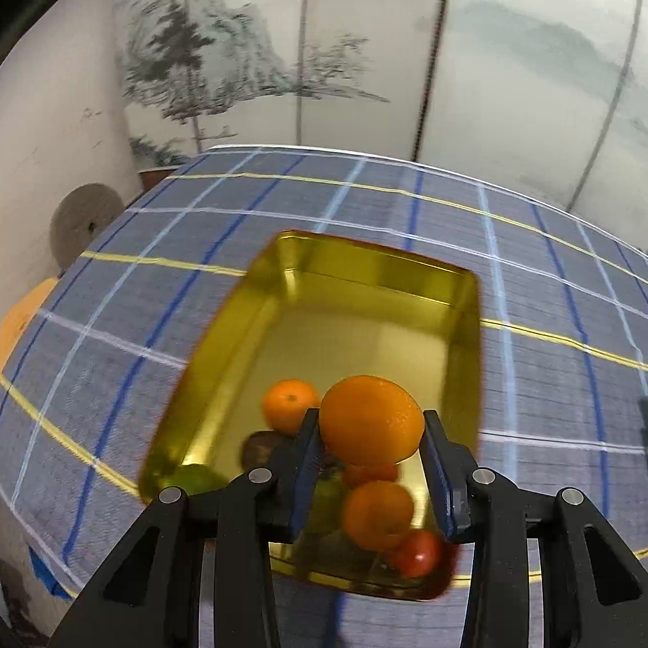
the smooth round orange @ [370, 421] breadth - 1.4 in
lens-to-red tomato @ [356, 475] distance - 6.3 in
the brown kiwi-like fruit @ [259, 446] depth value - 6.3 in
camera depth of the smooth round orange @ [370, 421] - 3.7 in
